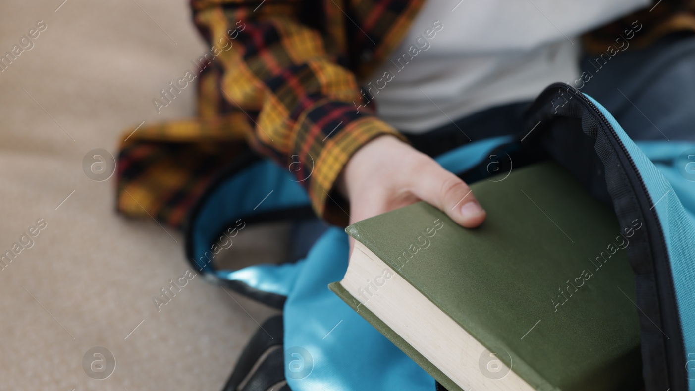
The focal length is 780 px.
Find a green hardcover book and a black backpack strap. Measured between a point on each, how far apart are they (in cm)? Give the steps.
Green hardcover book: pixel (508, 302), depth ≈ 40.5 cm
Black backpack strap: pixel (251, 388), depth ≈ 50.8 cm
Difference in the image plane ≈ 16.4 cm
Depth difference = 50.8 − 40.5 = 10.3 cm
Total distance = √(difference in the image plane² + depth difference²) = √(16.4² + 10.3²) = 19.4 cm
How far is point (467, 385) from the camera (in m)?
0.416
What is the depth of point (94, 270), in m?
0.618
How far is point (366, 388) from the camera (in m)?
0.478
